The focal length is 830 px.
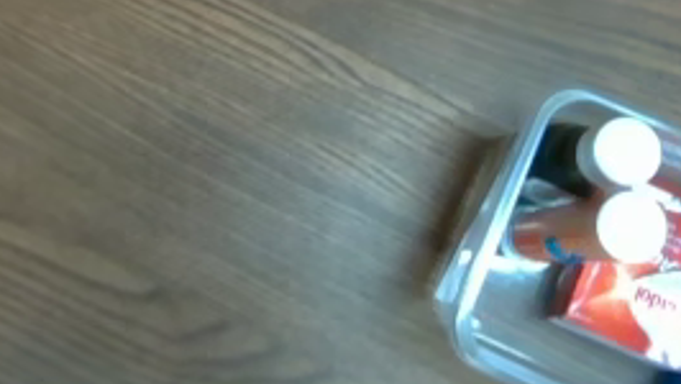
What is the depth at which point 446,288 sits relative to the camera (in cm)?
44.8

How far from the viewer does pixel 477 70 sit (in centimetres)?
46.9

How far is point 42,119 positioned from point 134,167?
57mm

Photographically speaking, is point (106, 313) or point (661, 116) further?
point (661, 116)

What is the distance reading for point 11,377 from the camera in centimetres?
43.5

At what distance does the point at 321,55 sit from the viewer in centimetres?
46.1

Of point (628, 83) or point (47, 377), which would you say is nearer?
point (47, 377)

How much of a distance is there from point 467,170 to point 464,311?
3.18 inches

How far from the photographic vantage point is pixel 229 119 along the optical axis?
0.454m

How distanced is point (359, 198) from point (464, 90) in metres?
0.085

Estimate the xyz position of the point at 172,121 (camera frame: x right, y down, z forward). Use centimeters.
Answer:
(-9.2, -3.9, 45.0)

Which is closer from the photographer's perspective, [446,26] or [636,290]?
[636,290]

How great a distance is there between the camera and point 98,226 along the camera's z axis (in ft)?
1.455

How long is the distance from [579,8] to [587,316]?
6.83 inches

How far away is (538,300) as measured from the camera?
0.464 meters

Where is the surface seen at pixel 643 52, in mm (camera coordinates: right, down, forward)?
(173, -80, 480)

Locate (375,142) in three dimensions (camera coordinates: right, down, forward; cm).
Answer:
(1.8, -2.8, 46.1)

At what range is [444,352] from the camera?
0.460 meters

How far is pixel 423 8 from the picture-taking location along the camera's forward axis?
0.468 m

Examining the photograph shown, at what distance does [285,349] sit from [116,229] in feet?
0.364

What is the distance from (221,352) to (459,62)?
8.09 inches
